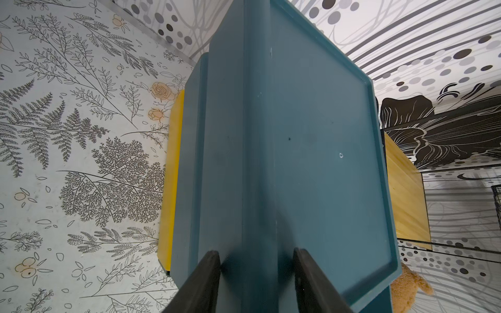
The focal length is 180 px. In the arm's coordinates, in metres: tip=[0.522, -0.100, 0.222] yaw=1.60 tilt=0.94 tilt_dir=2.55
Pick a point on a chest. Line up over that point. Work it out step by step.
Chest: pixel (311, 135)
Going straight down, the gripper lands at: (253, 256)
Offset right in the image ≈ 0.050 m
Offset up in the image ≈ 0.075 m
Image right, in the arm's axes = (cos(yaw), sin(yaw)) = (cos(1.60), sin(1.60)) = (-0.029, 1.000)
Image up, in the arm's axes = (-sin(yaw), cos(yaw)) = (-1.000, -0.029)
Move = offset right × image right + offset up × image up = 0.050 × (-0.029, 1.000) + 0.075 × (-1.000, -0.029) = (-0.076, 0.048) m
Target = tip + move = (0.522, -0.100) + (-0.076, 0.048) = (0.446, -0.052) m
Length of the move = √((-0.076)² + 0.048²) = 0.090 m
Lined up already (within 0.02 m)? 0.090 ≥ 0.02, so no
